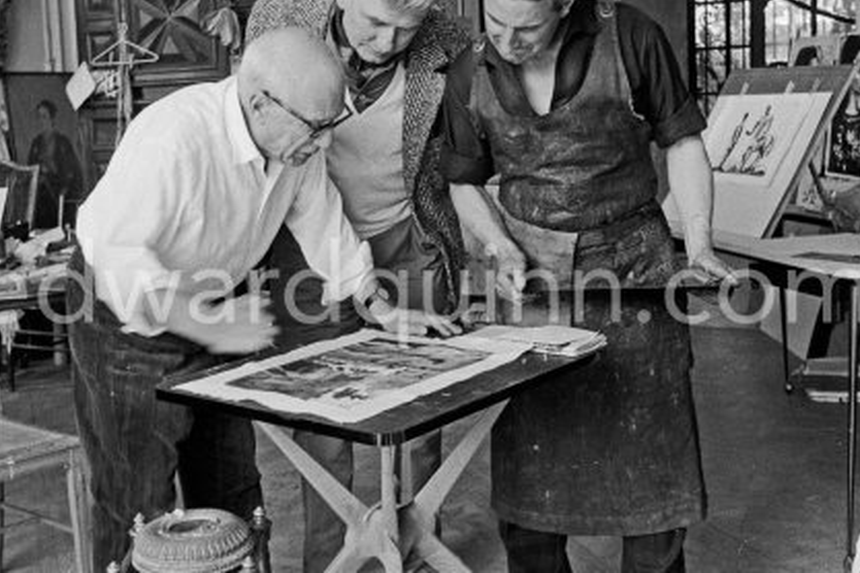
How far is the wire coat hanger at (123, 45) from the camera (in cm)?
575.4
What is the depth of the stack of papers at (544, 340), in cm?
224.4
